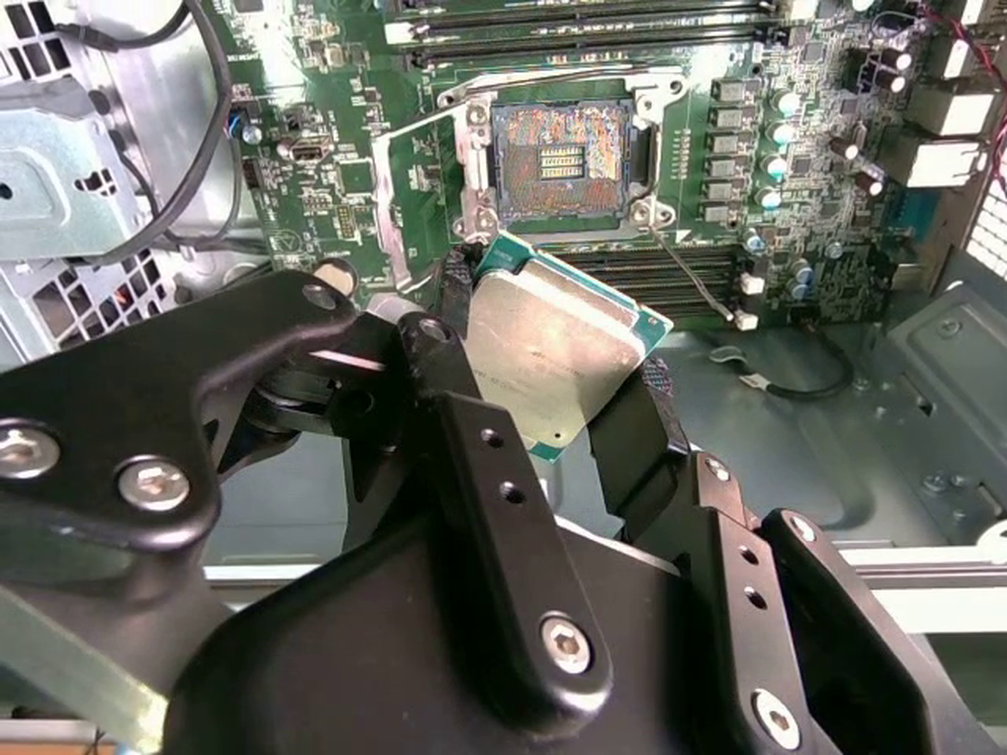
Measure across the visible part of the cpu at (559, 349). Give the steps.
Physical span ≈ 4.4 cm
Edge pixels: (473, 273), (612, 396)
Span in pixels = √((612 - 473)² + (396 - 273)²) = 186 px
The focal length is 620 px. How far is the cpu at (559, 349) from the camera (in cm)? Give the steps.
Depth = focal length × physical span / span in pixels = 620 × 4.4 / 186 = 14.7 cm
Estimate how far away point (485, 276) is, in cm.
13.6
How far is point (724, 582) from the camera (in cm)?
8.5
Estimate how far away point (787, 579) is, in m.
0.10
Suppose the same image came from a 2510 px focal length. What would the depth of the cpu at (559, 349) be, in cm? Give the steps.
Depth = focal length × physical span / span in pixels = 2510 × 4.4 / 186 = 59.4 cm
